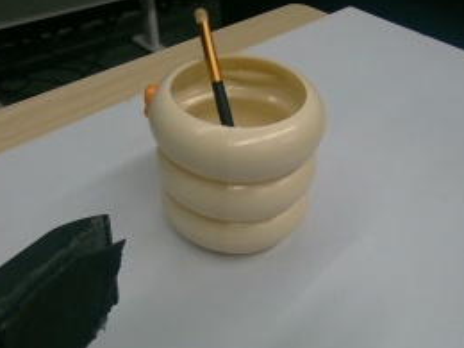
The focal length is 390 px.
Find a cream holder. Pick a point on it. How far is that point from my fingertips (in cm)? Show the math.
Where the fingertips would meet: pixel (302, 229), depth ≈ 11.4 cm
Cream holder: pixel (236, 172), depth ≈ 20.6 cm
Ahead = object depth - fingertip depth = 20.6 - 11.4 = 9.2 cm
Right of the fingertips ≈ -2.7 cm
Down from the fingertips ≈ -2.4 cm
Total distance = √(ahead² + right² + down²) = √(9.2² + (-2.7)² + (-2.4)²) = 9.9 cm
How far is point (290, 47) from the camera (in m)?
0.482
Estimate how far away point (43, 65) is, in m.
1.737
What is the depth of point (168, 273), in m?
0.252
